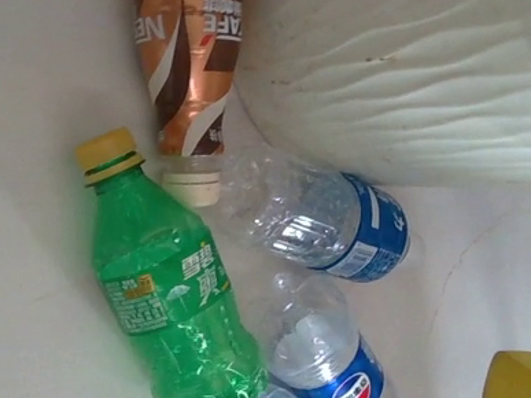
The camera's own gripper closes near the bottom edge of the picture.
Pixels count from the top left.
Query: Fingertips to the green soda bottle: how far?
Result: 162 millimeters
